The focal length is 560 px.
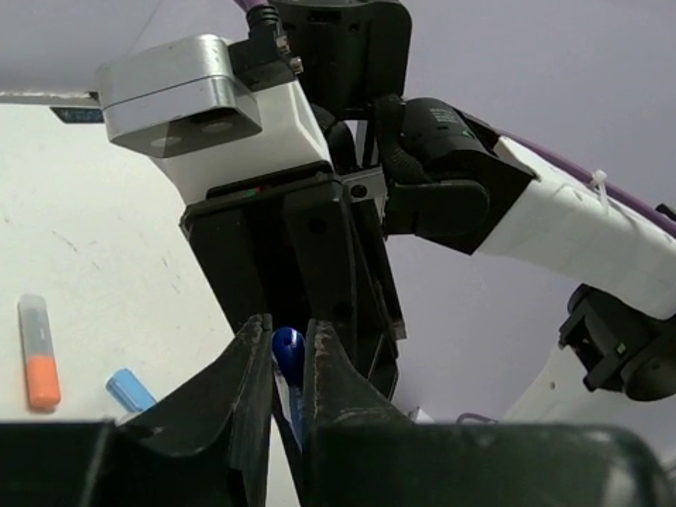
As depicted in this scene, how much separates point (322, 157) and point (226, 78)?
51 mm

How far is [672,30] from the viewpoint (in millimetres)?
681

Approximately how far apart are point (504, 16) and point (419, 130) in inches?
20.56

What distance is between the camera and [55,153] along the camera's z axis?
0.70 meters

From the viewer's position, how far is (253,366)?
0.10 metres

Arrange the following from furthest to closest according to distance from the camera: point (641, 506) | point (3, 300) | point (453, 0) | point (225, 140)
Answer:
point (453, 0) > point (3, 300) > point (225, 140) > point (641, 506)

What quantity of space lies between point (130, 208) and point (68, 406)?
334 millimetres

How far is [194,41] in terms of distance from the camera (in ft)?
0.53

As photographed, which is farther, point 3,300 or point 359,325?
point 3,300

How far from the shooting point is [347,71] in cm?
24.8

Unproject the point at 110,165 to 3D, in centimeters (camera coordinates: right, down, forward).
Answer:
(-31.9, -12.3, 76.6)

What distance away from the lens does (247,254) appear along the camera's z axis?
19.6cm

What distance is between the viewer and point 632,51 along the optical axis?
697 millimetres

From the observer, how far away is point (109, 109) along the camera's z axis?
0.541 feet

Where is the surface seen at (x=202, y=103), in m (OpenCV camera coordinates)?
(-0.040, -0.044, 0.161)

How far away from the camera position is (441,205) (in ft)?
0.93

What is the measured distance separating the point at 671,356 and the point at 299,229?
34.3cm

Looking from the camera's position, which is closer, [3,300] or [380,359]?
[380,359]

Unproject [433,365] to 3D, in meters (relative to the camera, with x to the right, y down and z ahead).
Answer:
(0.151, 0.176, 0.879)

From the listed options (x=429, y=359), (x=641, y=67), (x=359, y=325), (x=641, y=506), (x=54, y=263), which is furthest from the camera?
(x=429, y=359)

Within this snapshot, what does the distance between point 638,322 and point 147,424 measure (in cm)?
42.4

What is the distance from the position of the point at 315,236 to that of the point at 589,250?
233mm

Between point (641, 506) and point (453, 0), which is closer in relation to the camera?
point (641, 506)
